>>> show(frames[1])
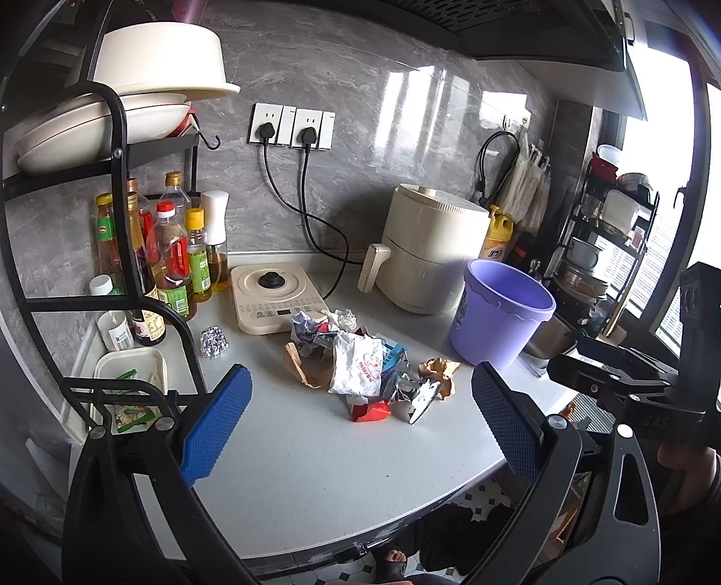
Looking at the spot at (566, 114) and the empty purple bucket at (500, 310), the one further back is the spot at (566, 114).
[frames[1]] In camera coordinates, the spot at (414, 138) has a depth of 610 mm.
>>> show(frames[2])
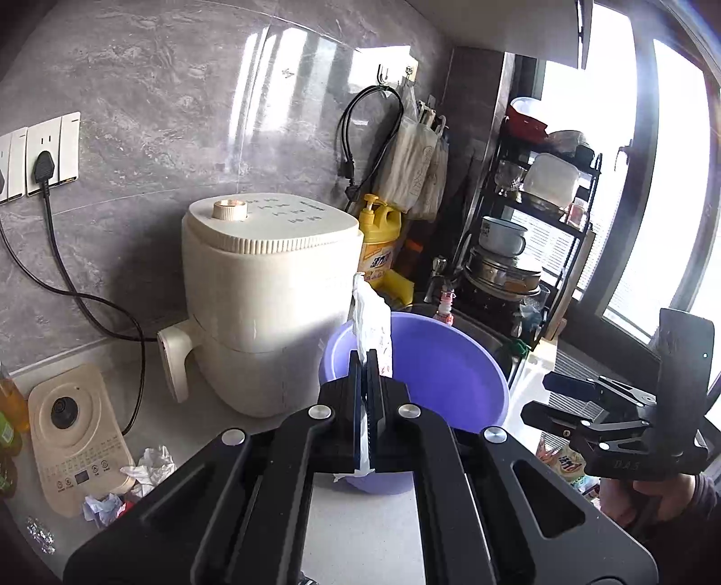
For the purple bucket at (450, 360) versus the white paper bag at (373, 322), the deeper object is the purple bucket.
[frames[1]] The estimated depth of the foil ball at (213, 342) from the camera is 373 mm.
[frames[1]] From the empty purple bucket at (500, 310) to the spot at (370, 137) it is 463 mm.
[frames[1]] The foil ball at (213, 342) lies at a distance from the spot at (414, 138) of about 626 mm.
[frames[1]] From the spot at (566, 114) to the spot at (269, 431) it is 1298 mm.
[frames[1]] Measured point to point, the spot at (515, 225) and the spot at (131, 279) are 1027 mm apart.
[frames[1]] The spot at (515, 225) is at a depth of 853 mm.
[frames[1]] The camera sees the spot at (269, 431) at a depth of 305 mm.
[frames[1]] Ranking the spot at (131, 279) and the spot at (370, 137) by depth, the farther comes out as the spot at (370, 137).
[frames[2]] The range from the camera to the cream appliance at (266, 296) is 242 mm.
